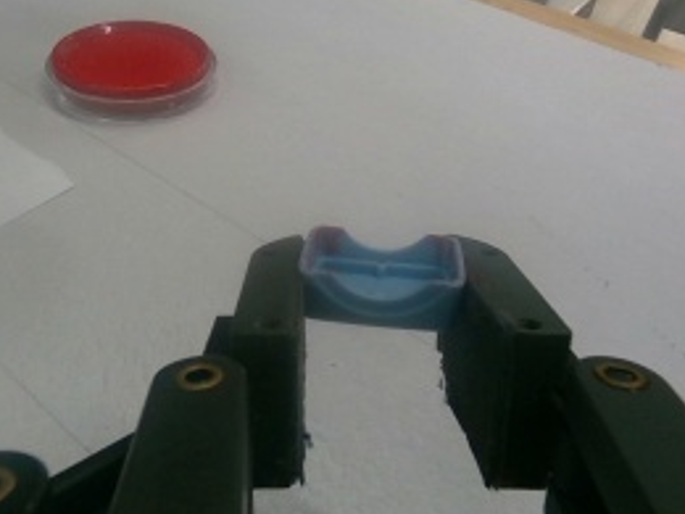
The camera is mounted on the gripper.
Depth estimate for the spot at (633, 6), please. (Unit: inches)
Around 88.4 inches.
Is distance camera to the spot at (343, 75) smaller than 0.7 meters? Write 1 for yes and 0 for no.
1
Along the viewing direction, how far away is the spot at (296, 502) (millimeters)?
It's 146 millimeters away.
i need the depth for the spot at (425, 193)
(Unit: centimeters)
I'd estimate 24.6 centimeters.
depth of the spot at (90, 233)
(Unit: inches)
Roughly 8.1 inches from the viewpoint.
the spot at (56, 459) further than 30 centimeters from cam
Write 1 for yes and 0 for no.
0
